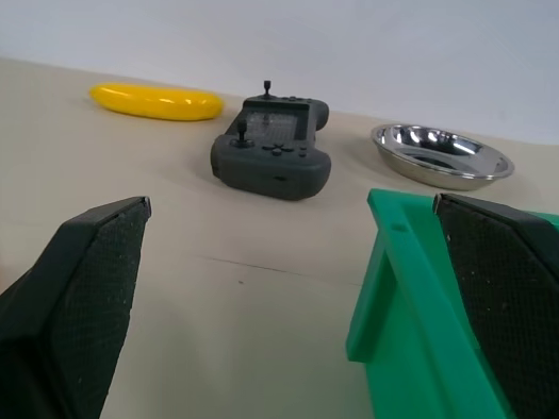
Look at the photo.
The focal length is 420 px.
camera proximity the spot at pixel (242, 239) vs the spot at pixel (290, 132): The spot at pixel (242, 239)
distance from camera to the spot at pixel (341, 394): 211 mm
the spot at pixel (378, 323) vs the spot at pixel (91, 399) nearer: The spot at pixel (91, 399)
shallower of the spot at pixel (494, 356) and the spot at pixel (227, 316): The spot at pixel (494, 356)
the spot at pixel (290, 132) distance from the spot at pixel (378, 323): 269 mm
the spot at pixel (242, 239) → the spot at pixel (341, 394) length: 141 mm
est. distance the spot at pixel (227, 316) to the spot at pixel (91, 399): 179 mm
